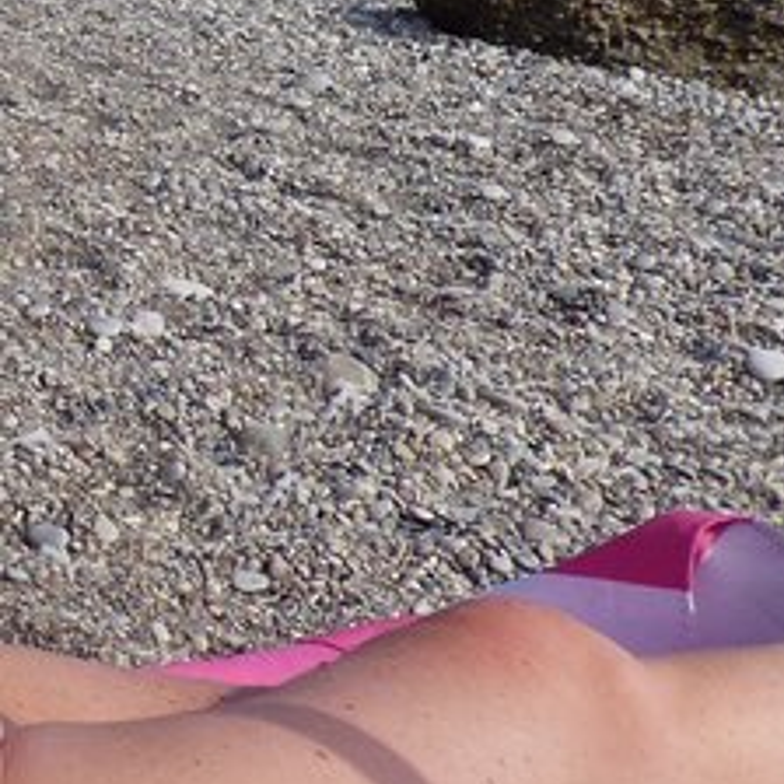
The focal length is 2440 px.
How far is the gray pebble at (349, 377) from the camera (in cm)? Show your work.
Opposite edges: (320, 376), (376, 376)
Physical size ≈ 8.5 cm
Size in pixels = 376 − 320 = 56 px
Depth = focal length × physical size / size in pixels = 2440 × 8.5 / 56 = 370.4 cm
